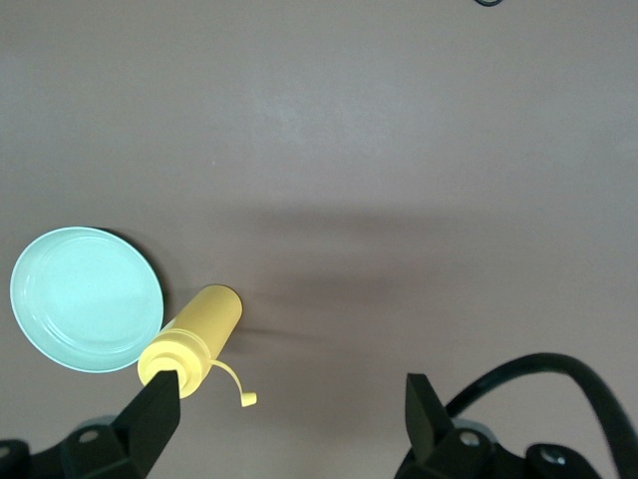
> How far should you strafe to line up with the yellow bottle @ (x=186, y=348) (metres)?
0.111 m left
> how far forward along the tool axis is the yellow bottle @ (x=186, y=348) relative to the finger tips
[metres]
0.184 m
